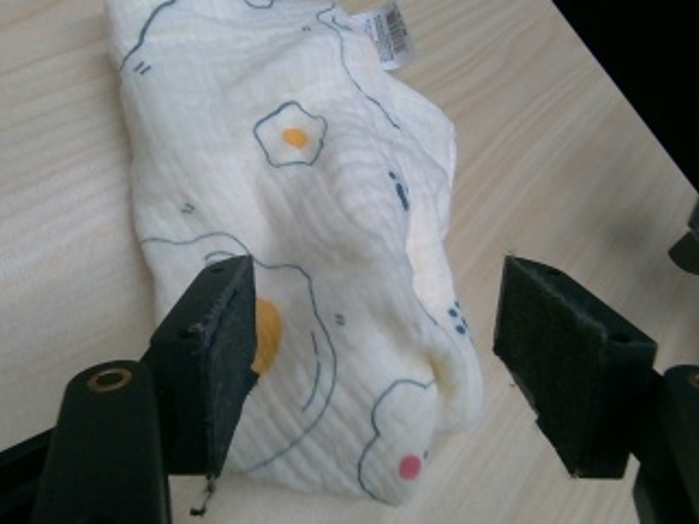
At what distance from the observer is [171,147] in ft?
0.515

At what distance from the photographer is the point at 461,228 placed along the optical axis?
0.236 metres

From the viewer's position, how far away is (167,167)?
0.156 metres

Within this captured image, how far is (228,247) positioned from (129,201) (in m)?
0.041

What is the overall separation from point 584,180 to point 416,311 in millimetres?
214

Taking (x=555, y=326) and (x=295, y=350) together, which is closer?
(x=555, y=326)

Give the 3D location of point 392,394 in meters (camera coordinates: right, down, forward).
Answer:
(0.013, 0.039, 0.141)

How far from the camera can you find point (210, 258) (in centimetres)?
15.4

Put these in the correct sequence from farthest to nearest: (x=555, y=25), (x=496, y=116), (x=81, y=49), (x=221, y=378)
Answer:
(x=555, y=25)
(x=496, y=116)
(x=81, y=49)
(x=221, y=378)

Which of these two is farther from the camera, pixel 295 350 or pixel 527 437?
pixel 527 437

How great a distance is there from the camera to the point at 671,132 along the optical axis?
1.292 ft

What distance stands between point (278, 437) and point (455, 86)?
0.217m

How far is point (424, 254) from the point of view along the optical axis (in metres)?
0.178

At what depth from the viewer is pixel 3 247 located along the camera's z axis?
0.141m

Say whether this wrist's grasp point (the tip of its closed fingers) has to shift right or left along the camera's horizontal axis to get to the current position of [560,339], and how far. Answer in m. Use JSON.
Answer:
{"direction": "right", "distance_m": 0.029}

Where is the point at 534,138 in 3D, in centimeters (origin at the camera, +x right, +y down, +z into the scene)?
(11.2, -7.5, 29.1)

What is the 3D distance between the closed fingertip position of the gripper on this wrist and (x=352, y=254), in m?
0.036

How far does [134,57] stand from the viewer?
0.533 ft

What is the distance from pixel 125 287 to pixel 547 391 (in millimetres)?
130

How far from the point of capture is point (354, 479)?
5.75 inches

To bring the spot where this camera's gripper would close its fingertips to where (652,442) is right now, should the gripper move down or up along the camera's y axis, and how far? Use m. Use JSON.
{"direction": "down", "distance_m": 0.019}

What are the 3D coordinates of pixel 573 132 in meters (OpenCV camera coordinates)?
(0.147, -0.086, 0.314)

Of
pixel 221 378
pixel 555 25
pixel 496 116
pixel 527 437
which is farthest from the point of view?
pixel 555 25

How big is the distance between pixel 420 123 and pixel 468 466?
0.152m

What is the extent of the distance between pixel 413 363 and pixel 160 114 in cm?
11.7

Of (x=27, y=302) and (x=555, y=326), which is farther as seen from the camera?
(x=27, y=302)

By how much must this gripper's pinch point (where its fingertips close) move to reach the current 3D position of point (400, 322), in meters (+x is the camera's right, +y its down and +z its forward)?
(0.008, 0.012, 0.030)
